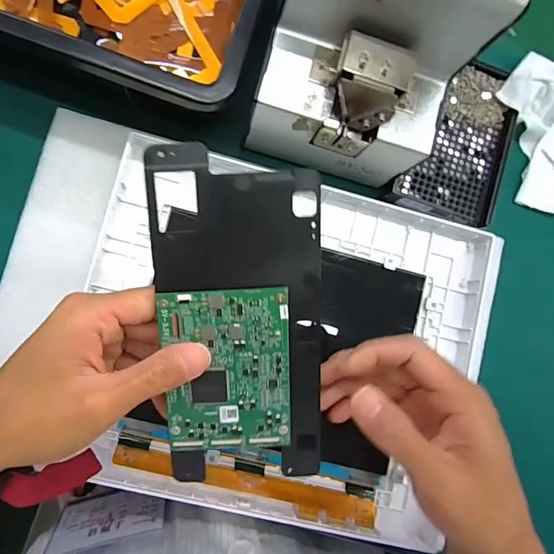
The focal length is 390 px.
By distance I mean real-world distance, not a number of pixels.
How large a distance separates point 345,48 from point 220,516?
13.73 inches

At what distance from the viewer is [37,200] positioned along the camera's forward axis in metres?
0.283

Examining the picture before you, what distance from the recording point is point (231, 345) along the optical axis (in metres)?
0.213

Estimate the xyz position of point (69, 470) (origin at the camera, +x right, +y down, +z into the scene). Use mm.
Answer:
(-132, 123, 236)

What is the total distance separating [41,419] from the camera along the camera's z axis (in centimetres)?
16.9

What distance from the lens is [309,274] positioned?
21.2 centimetres

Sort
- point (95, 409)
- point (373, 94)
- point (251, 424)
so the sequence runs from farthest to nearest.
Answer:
point (373, 94), point (251, 424), point (95, 409)

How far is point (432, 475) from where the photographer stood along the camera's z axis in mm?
205

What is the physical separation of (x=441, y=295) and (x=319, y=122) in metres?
0.181

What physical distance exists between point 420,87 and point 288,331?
19.1cm

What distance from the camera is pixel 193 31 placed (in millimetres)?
318

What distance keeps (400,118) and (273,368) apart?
18.4 centimetres

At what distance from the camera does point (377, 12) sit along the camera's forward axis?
250 mm

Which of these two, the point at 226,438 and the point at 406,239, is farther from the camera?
the point at 406,239

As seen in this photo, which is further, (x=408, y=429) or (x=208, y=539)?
(x=208, y=539)

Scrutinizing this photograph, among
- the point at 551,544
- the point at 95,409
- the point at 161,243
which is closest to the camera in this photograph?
the point at 95,409

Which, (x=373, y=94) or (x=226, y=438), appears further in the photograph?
(x=373, y=94)

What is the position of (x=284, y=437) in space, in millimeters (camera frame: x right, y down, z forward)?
(3, 93, 230)

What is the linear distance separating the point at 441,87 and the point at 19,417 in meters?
0.318

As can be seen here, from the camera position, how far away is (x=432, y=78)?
28.0cm

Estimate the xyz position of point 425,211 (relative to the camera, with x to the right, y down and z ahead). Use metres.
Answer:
(0.122, -0.055, 0.347)

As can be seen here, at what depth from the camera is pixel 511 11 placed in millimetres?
222

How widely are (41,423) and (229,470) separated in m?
0.165
